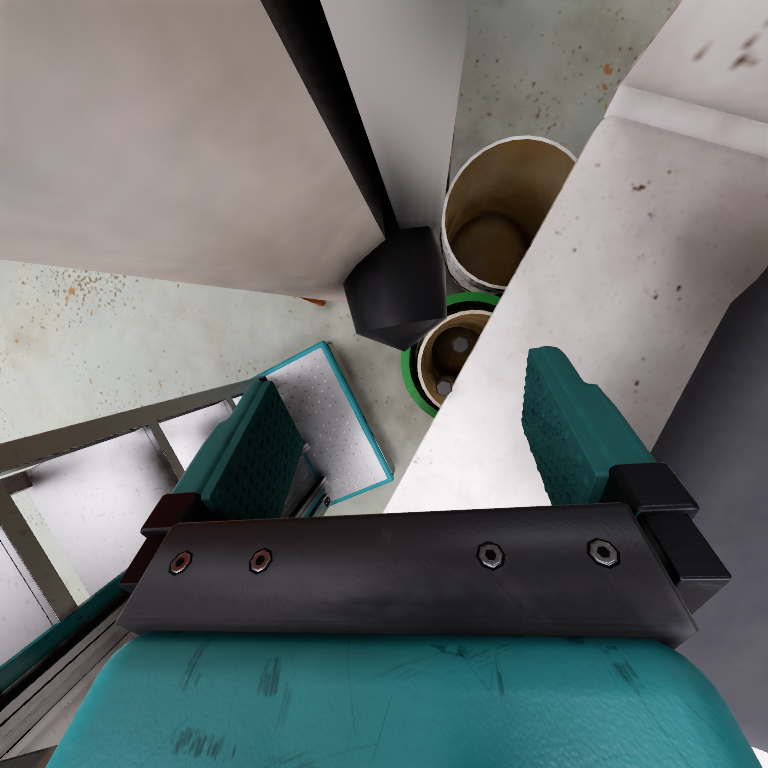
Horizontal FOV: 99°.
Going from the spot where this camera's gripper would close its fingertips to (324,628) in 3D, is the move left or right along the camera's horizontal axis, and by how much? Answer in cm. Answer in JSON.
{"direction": "left", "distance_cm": 1.6}

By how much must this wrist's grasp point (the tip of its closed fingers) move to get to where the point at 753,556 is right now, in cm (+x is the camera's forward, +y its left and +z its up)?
(7.6, -22.9, -10.3)

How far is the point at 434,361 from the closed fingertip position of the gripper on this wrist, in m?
1.081

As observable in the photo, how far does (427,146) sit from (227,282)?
0.051 meters

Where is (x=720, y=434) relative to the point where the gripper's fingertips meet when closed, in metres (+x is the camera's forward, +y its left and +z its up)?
(0.078, -0.210, -0.025)

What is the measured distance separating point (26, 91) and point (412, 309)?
0.306 feet

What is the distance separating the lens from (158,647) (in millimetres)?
55

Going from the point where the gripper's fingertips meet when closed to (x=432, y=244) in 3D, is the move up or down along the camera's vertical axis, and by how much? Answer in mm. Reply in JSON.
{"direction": "up", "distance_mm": 55}

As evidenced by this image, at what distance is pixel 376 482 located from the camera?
1.166 m

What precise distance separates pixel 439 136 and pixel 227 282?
53mm

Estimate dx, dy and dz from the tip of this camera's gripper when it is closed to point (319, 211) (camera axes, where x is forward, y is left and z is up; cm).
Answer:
(-7.1, 1.9, 4.0)

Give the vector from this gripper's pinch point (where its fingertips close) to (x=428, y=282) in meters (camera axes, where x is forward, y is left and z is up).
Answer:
(-0.022, -0.008, 0.042)

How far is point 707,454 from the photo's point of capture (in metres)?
0.212

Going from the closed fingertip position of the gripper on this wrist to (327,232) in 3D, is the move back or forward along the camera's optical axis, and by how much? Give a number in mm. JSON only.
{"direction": "back", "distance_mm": 60}

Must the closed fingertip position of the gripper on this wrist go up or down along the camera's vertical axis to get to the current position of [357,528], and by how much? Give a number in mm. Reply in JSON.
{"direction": "down", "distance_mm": 21}

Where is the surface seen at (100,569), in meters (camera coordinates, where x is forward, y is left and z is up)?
(0.751, 0.656, -0.429)

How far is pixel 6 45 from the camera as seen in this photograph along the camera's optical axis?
1.9 cm

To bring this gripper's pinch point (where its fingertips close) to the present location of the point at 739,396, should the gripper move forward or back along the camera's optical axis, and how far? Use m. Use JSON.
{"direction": "forward", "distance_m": 0.074}

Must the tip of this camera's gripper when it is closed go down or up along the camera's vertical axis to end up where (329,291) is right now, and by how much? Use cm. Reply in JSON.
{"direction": "up", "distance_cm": 4.4}

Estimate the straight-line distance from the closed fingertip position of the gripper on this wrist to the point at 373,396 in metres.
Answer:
1.133
